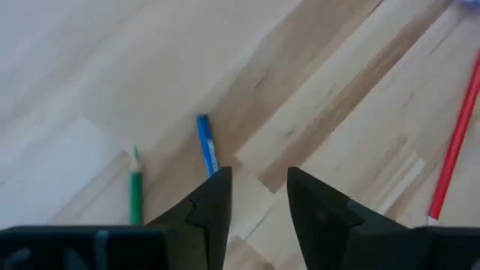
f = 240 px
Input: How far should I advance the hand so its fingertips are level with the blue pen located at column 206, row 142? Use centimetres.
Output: 5.3cm
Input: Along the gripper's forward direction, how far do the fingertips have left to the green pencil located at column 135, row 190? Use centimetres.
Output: 3.7cm
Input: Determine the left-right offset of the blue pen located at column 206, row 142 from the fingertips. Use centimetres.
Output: Left by 3.3cm
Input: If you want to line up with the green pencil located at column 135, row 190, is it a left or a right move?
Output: Left
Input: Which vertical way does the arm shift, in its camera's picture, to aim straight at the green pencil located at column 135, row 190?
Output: Down
